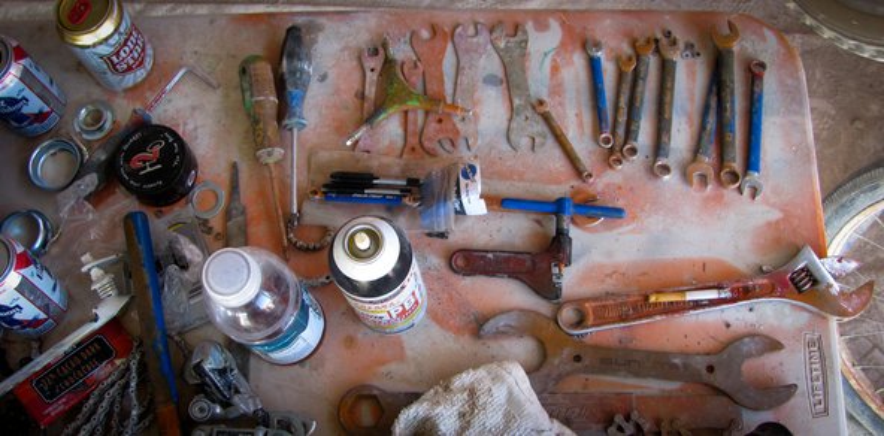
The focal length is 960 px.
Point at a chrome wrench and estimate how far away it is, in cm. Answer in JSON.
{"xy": [756, 132], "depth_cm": 96.4}
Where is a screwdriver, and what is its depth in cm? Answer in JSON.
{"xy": [294, 100], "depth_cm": 96.9}
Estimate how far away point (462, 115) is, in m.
0.98
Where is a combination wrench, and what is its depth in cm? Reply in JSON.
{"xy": [727, 103], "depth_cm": 97.0}
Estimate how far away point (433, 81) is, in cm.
99.3
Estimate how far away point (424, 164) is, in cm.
96.3
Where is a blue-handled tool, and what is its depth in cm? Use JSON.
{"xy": [533, 262], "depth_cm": 92.4}
